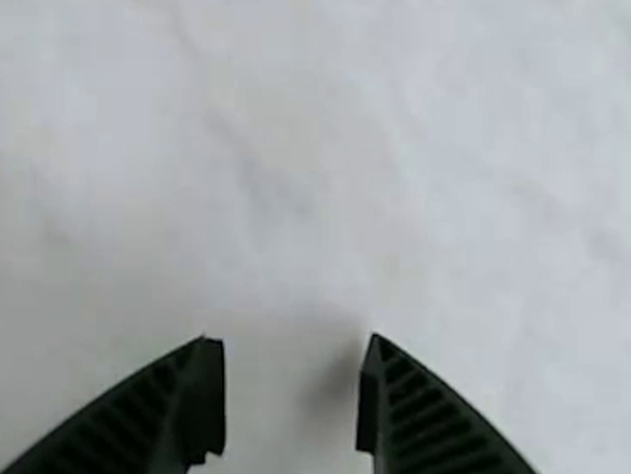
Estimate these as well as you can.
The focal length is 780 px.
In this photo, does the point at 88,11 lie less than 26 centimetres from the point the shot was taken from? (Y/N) Y.
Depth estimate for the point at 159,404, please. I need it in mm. 112 millimetres.
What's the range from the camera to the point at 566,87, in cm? 12.5 centimetres.
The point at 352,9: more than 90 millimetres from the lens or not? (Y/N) Y.
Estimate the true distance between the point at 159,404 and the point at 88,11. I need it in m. 0.065 metres.
